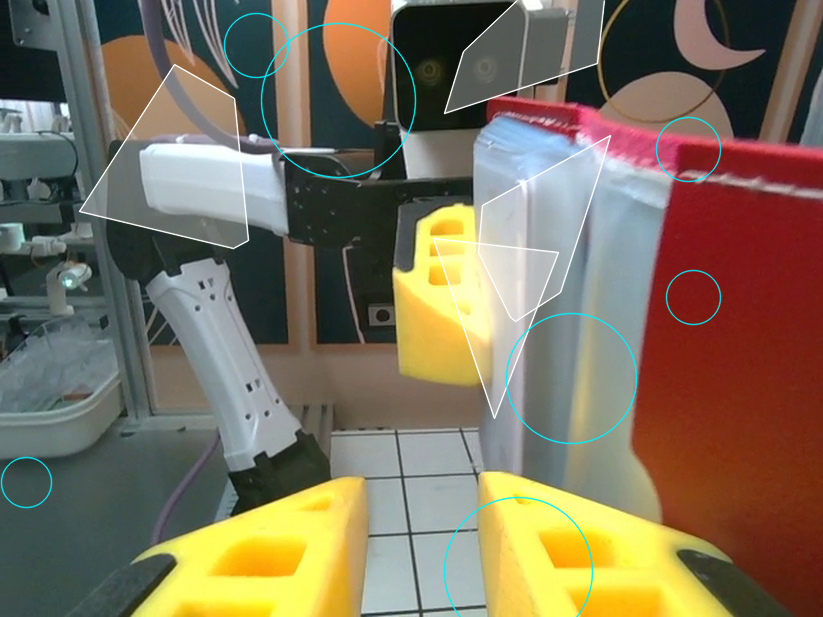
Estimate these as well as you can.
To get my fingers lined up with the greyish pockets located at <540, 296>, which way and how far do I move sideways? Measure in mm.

Maybe 21 mm to the right.

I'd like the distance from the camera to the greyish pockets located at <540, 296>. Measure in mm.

That's 90 mm.

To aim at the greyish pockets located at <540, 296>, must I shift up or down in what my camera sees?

In the picture, up.

